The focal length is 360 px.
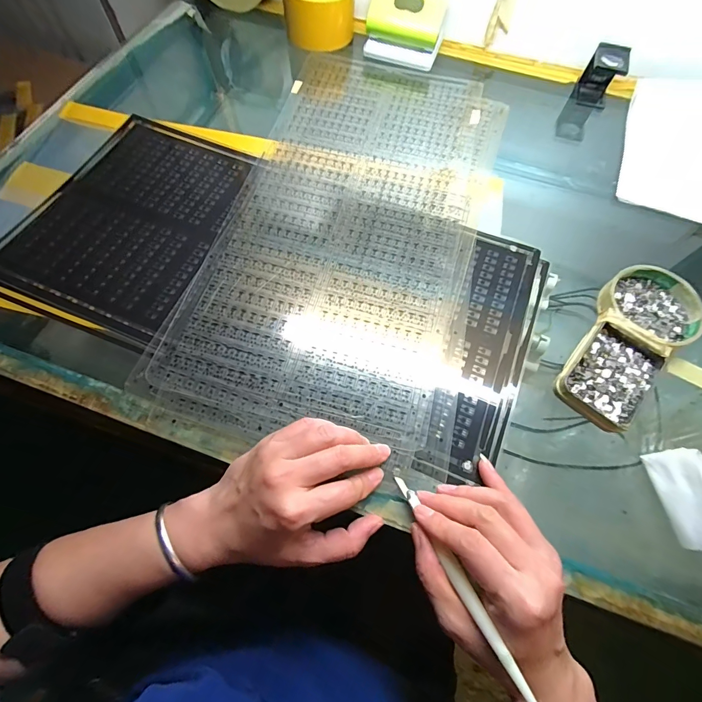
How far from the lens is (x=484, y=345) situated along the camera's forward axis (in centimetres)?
32.9

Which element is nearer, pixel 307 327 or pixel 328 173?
pixel 307 327

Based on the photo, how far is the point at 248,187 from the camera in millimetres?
401

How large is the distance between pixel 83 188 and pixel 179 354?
0.248 metres

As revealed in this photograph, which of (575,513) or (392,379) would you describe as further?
(575,513)

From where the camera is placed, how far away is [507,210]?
2.010 ft

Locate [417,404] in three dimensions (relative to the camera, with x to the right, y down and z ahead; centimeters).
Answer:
(5.6, 4.5, 30.4)

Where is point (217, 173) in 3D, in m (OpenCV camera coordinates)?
(-0.151, -0.201, 0.411)

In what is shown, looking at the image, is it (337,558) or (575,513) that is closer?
(337,558)

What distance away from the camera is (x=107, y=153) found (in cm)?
42.2

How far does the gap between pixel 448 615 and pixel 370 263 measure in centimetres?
29.2

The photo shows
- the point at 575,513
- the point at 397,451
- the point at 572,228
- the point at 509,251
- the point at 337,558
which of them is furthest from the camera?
the point at 572,228

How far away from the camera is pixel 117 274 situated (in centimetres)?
35.3

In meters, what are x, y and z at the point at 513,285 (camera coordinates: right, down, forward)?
(0.161, -0.065, 0.358)

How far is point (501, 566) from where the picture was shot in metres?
0.211

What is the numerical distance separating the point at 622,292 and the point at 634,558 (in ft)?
1.067

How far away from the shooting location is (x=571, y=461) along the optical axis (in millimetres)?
476

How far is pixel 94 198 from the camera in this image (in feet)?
1.295

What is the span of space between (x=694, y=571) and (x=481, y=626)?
0.385 m

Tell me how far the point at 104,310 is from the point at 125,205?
130 millimetres

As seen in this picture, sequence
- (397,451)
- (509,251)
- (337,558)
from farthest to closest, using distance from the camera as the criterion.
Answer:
(509,251)
(397,451)
(337,558)

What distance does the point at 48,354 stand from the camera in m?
0.492

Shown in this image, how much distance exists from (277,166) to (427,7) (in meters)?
0.305
